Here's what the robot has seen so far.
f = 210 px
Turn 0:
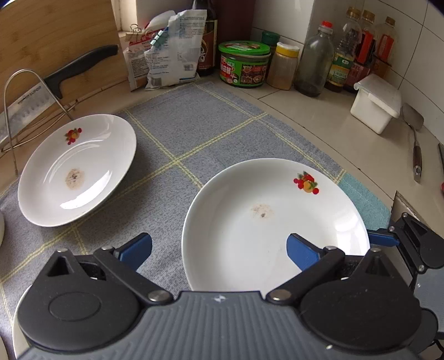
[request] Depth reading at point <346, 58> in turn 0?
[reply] About 35.0 cm.
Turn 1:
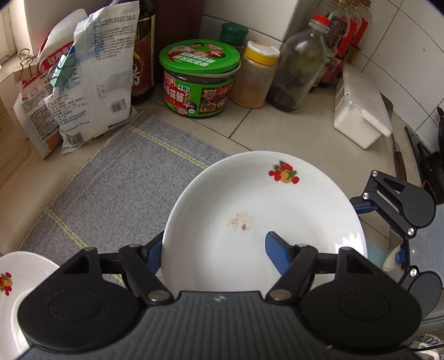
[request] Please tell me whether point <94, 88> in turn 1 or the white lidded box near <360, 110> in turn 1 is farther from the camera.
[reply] That's the white lidded box near <360, 110> in turn 1.
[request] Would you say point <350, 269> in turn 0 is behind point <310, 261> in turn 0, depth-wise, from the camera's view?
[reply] Nope.
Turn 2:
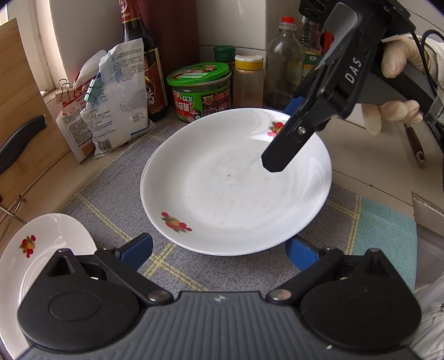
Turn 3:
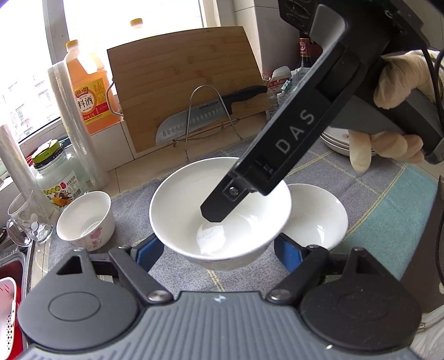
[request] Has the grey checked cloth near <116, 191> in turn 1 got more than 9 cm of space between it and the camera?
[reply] Yep.
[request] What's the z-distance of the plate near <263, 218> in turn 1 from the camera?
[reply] Depth: 16.9 cm.
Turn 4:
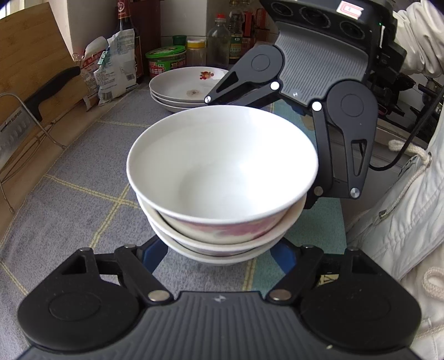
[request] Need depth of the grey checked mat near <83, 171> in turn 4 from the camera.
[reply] 23.9 cm from the camera.
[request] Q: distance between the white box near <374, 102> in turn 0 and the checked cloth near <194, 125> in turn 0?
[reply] Around 34.9 cm.
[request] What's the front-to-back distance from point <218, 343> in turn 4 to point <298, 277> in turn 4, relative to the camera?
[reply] About 2.6 cm further away.
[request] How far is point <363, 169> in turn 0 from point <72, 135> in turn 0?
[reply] Close to 45.5 cm.
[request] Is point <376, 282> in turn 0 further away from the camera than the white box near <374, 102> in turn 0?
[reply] Nope.
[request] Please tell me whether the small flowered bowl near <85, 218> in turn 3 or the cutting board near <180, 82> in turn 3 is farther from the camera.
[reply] The farther one is the cutting board.
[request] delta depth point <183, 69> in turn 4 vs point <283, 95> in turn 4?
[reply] It's 24.8 cm farther away.
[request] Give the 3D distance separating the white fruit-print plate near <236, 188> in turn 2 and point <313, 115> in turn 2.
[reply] It comes to 11.5 cm.
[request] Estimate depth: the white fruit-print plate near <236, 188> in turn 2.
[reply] Close to 20.3 cm.
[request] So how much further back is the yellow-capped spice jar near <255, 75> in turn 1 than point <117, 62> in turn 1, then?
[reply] Something like 8.6 cm.
